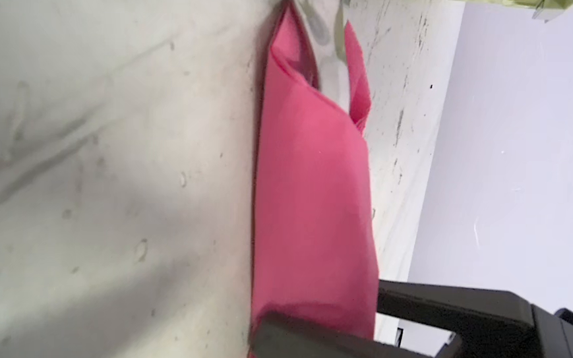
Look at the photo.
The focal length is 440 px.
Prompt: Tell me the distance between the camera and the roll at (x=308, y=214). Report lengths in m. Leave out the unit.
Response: 0.127

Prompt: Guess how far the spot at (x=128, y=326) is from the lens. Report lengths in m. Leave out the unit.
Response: 0.087

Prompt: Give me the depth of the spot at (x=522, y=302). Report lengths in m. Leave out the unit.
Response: 0.161

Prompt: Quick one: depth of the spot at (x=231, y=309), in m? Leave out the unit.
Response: 0.131

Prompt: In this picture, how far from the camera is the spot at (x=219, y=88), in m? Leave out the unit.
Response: 0.102

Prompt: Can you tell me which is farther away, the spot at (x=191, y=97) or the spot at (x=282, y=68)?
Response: spot at (x=282, y=68)

